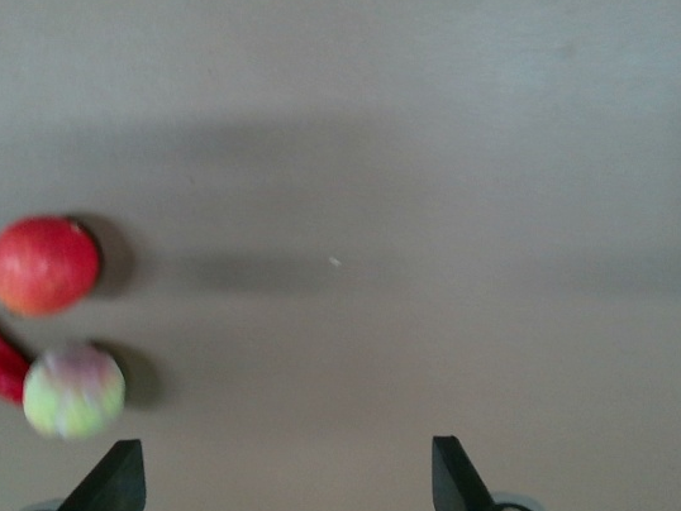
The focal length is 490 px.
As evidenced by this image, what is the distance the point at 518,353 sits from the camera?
0.392m

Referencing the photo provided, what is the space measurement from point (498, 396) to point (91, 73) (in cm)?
40.8

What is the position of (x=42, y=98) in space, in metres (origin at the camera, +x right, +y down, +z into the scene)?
(-0.232, -0.123, 0.372)

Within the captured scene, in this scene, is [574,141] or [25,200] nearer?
[574,141]

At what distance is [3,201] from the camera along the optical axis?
401 millimetres

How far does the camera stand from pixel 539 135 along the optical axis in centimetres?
34.3

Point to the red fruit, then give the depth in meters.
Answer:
[41, 266], 0.344 meters

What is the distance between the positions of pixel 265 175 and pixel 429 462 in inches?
11.29

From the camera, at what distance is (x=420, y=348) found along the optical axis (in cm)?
40.0

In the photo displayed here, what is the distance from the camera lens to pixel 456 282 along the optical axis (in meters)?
0.381

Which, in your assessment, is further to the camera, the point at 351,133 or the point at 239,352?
the point at 239,352

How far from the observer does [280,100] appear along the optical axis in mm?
355

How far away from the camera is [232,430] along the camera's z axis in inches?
17.54

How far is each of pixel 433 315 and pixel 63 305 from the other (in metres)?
0.293

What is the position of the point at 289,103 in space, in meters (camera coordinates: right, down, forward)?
(-0.037, -0.110, 0.354)

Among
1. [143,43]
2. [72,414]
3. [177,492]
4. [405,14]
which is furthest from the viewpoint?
[177,492]

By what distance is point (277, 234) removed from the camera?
38.5 cm

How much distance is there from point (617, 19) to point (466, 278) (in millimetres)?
194
